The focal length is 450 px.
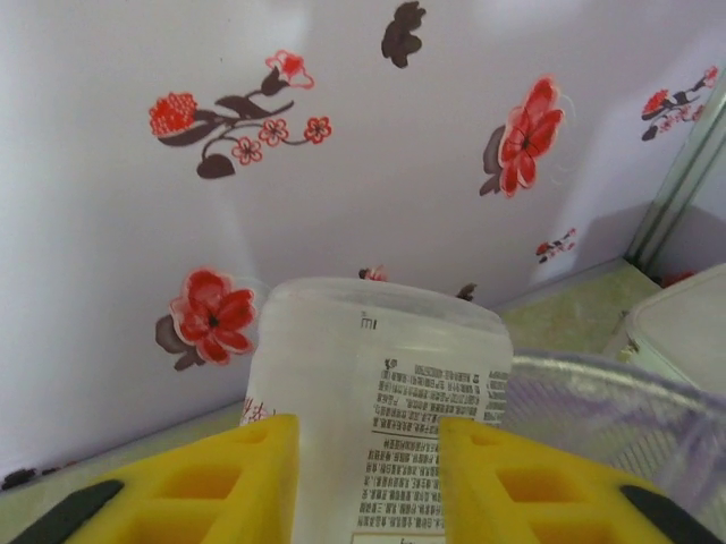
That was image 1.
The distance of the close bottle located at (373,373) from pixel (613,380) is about 10.7 centimetres.
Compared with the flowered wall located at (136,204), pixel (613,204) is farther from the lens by 26.1 centimetres.
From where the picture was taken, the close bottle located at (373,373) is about 10.3 centimetres away.
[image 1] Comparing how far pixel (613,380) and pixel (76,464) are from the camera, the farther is pixel (76,464).
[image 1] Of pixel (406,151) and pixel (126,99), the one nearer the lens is pixel (126,99).
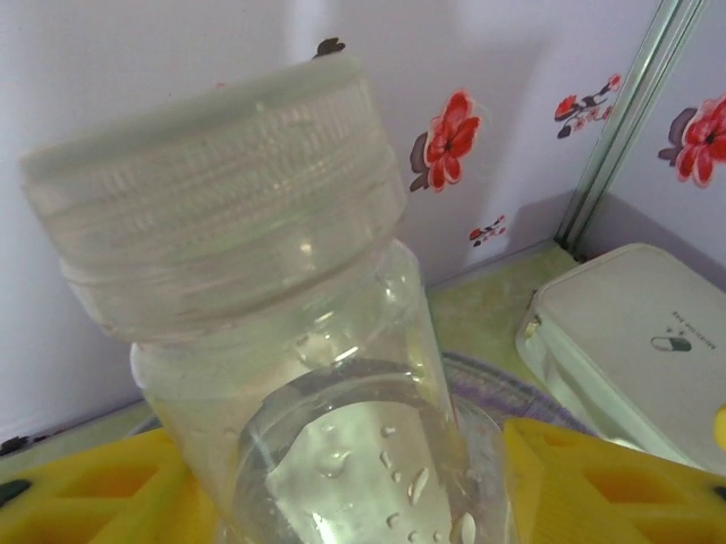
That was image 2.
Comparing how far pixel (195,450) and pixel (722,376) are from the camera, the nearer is pixel (195,450).
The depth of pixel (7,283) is 35.7 centimetres.
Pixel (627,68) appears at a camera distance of 54.6 centimetres.
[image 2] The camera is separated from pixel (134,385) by 49.7 centimetres.
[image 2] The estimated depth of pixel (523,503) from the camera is 8.1 centimetres.
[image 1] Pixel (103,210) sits 29.4 centimetres from the camera.
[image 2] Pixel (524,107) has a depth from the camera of 50.7 centimetres.
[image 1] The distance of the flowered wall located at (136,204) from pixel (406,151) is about 21.0 centimetres.
